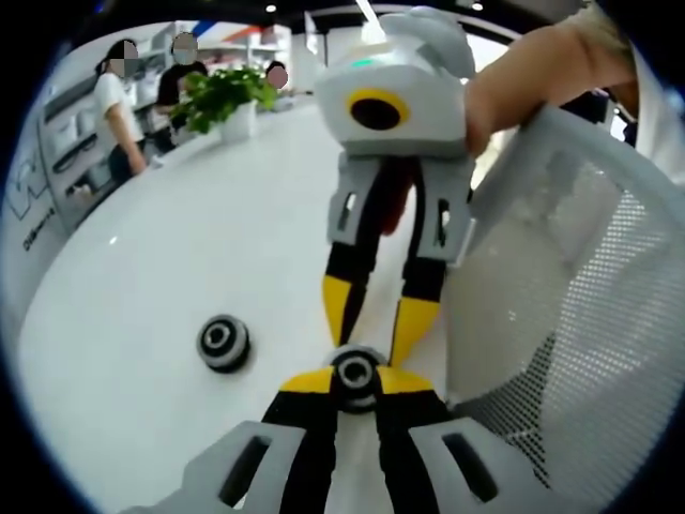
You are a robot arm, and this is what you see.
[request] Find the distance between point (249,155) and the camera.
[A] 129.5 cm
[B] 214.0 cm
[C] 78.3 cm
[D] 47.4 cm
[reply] [D]
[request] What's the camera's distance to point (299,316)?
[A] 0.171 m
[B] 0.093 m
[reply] [A]
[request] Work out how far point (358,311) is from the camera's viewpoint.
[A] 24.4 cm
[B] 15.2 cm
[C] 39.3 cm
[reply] [B]
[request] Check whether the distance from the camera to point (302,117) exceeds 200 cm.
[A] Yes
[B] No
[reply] [B]
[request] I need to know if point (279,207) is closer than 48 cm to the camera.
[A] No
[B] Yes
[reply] [B]
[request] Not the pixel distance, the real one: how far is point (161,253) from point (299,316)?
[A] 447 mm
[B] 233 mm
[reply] [B]
